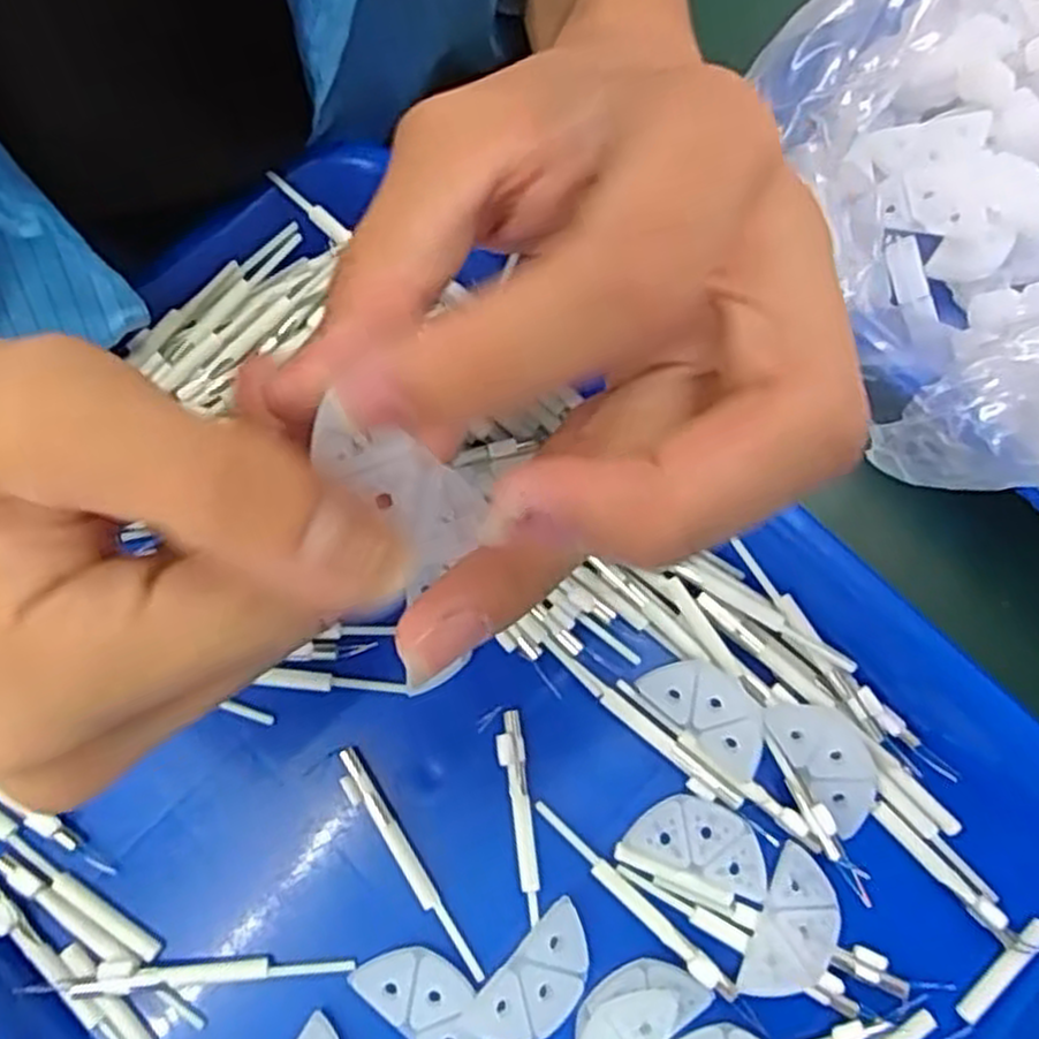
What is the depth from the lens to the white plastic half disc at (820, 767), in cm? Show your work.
Opposite edges: (774, 703), (859, 830)
Real span parallel to the image plane: about 4.2 cm
Span in pixels = sqrt((859 - 774)^2 + (830 - 703)^2) = 153 px
Focal length: about 880 px
Distance = focal length * real span / span in pixels = 880 * 4.2 / 153 = 24.2 cm
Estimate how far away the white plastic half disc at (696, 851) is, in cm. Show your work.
Opposite edges: (628, 829), (767, 889)
Real span parallel to the image plane: about 4.1 cm
Span in pixels = sqrt((767 - 628)^2 + (889 - 829)^2) = 151 px
Distance = focal length * real span / span in pixels = 880 * 4.1 / 151 = 23.9 cm
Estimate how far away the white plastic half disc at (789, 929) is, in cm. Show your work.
Opposite edges: (801, 846), (748, 996)
Real span parallel to the image plane: about 4.2 cm
Span in pixels = sqrt((801 - 748)^2 + (996 - 846)^2) = 159 px
Distance = focal length * real span / span in pixels = 880 * 4.2 / 159 = 23.2 cm
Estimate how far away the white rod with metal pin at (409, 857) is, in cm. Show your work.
Opposite edges: (341, 750), (474, 981)
Real span parallel to the image plane: about 7.2 cm
Span in pixels = sqrt((474 - 341)^2 + (981 - 750)^2) = 267 px
Distance = focal length * real span / span in pixels = 880 * 7.2 / 267 = 23.7 cm
